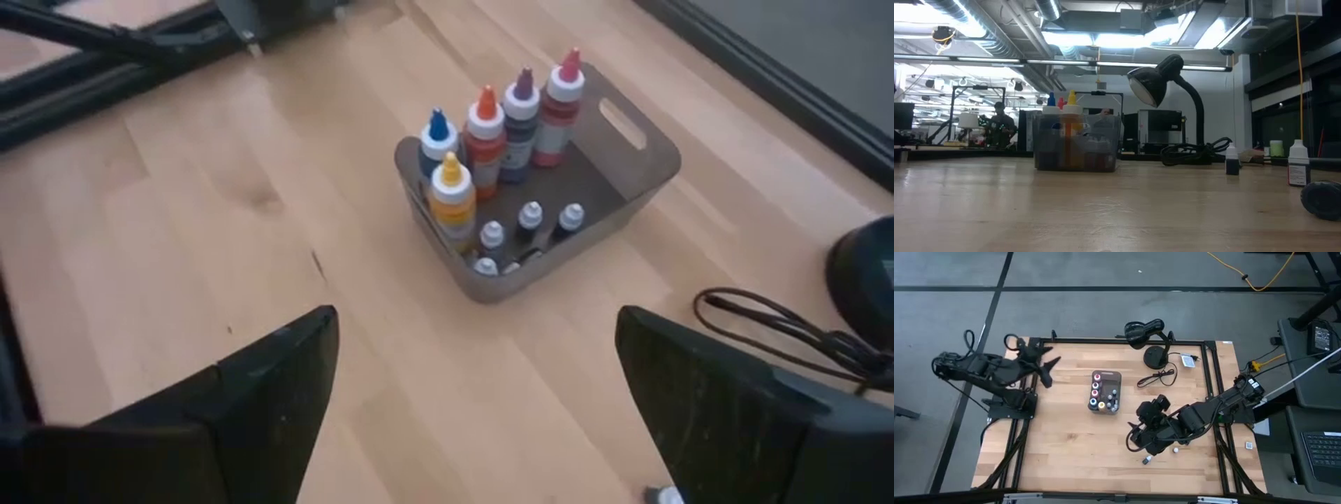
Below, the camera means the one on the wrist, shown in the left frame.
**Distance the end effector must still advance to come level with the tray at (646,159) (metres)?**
0.293m

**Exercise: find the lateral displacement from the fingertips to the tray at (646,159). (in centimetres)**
right 15.9cm

